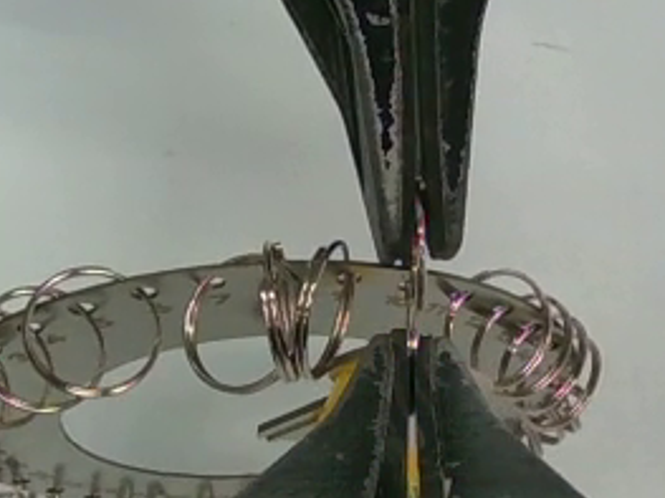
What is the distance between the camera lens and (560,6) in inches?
23.03

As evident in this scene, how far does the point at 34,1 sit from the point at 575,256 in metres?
0.282

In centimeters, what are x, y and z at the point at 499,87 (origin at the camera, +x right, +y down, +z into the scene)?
(9.1, -8.8, 53.3)

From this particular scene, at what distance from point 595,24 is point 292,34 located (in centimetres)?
20.4

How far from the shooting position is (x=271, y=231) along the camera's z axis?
437mm

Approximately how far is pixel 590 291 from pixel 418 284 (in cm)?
33.6

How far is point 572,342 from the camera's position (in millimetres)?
199

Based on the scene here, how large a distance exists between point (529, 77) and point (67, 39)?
24.7cm

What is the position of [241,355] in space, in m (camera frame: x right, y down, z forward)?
(-0.036, 0.043, 0.402)

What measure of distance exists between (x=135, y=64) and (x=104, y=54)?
0.014 metres

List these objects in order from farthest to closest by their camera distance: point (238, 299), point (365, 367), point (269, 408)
point (269, 408) → point (238, 299) → point (365, 367)

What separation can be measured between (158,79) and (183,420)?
16.1 cm

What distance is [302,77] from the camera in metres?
0.485

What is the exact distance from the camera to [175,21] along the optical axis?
47.5 centimetres

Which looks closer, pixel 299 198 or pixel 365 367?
pixel 365 367

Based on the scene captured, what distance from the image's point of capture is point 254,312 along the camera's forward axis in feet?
0.564

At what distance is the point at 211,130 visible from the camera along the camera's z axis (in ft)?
1.480

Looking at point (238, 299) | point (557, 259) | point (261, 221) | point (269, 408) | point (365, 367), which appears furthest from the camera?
point (557, 259)

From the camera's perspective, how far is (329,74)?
17.8 cm

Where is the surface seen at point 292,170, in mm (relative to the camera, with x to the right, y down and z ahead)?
(-18, -36, 456)

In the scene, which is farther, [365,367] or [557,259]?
[557,259]

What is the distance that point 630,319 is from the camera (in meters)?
0.485

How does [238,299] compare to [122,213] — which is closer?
[238,299]
